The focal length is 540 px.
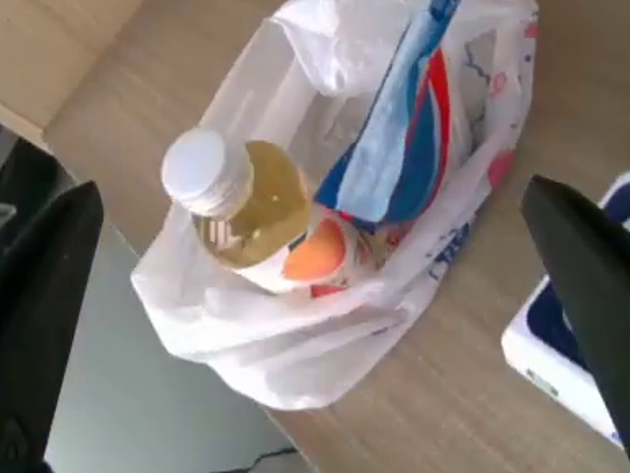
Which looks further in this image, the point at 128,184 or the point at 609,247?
the point at 128,184

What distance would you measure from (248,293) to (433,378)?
12.5 centimetres

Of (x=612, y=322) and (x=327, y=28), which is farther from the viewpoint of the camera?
(x=327, y=28)

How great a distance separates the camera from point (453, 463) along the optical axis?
31.4cm

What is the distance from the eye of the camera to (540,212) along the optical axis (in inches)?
4.68

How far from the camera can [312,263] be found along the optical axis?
29.6 centimetres

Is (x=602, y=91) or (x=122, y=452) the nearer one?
(x=602, y=91)

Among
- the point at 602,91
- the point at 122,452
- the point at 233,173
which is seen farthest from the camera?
the point at 122,452

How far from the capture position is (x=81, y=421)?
1.369 meters

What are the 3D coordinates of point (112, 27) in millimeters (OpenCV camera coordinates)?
(-247, -256, 630)

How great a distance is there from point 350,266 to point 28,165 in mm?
1720

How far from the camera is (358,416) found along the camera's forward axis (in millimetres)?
346

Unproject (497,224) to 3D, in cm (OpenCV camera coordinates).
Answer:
(11.8, -0.8, 36.0)

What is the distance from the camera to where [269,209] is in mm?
262

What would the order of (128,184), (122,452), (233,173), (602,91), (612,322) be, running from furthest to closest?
1. (122,452)
2. (128,184)
3. (602,91)
4. (233,173)
5. (612,322)

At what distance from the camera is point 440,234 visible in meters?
0.340

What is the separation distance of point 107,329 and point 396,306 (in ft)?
4.248

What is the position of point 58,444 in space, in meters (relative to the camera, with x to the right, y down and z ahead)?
(-0.680, 0.552, 1.375)

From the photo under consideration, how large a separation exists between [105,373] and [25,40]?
1042mm

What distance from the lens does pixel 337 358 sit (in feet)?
1.117

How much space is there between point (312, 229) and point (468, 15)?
0.174m

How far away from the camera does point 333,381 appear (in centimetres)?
34.0

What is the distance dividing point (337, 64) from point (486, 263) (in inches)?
6.52
